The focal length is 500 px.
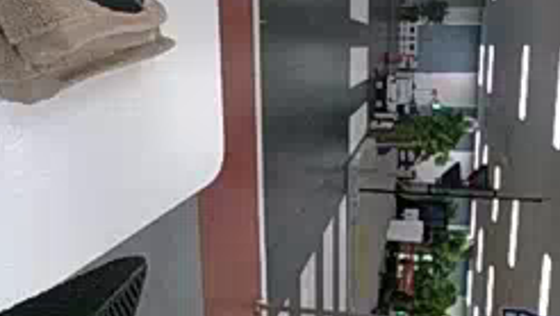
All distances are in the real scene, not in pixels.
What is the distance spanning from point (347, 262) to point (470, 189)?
199.0 centimetres

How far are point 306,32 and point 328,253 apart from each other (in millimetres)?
2634

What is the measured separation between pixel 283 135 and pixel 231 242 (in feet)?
3.744

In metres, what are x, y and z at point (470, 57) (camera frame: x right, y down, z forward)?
(6.054, -3.185, 14.996)

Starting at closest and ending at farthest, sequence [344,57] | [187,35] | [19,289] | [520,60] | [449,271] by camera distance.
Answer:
[19,289]
[187,35]
[344,57]
[520,60]
[449,271]

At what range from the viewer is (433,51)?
50.281ft

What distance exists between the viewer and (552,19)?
633.2cm

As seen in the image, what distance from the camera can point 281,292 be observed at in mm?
3912

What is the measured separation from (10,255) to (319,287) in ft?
17.054

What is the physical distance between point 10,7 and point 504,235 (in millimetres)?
10409

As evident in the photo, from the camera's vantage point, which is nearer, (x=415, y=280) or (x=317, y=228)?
(x=317, y=228)

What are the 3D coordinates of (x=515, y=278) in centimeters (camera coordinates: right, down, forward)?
(404.7, 208.1, 815.4)

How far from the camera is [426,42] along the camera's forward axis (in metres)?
15.302

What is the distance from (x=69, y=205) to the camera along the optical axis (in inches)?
13.97

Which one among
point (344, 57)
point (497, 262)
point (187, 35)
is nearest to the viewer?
point (187, 35)

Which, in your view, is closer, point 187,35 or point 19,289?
point 19,289

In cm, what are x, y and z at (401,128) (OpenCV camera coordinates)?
(228.3, -55.2, 902.1)

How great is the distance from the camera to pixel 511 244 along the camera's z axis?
874.3 centimetres

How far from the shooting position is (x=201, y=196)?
248.9 centimetres

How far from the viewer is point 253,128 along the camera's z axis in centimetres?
316.4

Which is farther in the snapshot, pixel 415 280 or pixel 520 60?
pixel 415 280

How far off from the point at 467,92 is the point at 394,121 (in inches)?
266.97

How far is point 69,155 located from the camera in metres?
0.352
